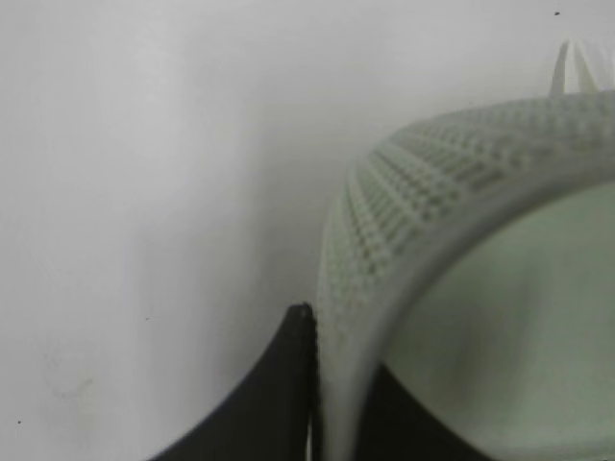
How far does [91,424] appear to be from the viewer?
0.188 m

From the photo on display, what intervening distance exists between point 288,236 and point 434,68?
80mm

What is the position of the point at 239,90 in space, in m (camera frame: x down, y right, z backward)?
(-0.042, -0.023, -0.159)

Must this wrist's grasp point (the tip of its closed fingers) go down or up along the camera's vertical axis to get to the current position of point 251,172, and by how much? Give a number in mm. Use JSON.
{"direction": "up", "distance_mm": 47}

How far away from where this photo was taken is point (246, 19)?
0.153 meters

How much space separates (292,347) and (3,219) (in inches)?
4.77

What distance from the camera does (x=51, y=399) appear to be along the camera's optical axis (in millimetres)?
182

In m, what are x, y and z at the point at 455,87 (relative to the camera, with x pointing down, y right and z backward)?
(-0.046, 0.053, -0.170)

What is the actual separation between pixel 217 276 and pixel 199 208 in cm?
2.7

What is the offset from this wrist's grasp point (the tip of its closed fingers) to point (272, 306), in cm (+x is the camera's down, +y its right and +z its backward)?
(0.4, -1.6, -6.5)

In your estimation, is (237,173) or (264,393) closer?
(264,393)

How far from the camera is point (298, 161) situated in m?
0.170

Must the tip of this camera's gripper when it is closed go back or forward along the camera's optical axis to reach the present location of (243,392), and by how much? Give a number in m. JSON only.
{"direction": "back", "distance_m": 0.041}

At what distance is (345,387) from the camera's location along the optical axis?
3.19 inches

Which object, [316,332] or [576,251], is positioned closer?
[316,332]

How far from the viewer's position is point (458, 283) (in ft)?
0.517

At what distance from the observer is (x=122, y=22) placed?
14.8cm

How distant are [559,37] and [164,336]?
0.182 meters

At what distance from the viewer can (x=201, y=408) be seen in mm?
194

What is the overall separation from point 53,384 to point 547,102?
210 mm

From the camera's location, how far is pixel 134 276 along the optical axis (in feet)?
0.567

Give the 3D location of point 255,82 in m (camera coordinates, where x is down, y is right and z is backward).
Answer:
(-0.045, -0.018, -0.159)

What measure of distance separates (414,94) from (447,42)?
2.0 centimetres

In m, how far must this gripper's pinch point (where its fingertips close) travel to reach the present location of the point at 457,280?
0.061

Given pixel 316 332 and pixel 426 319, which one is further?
pixel 426 319
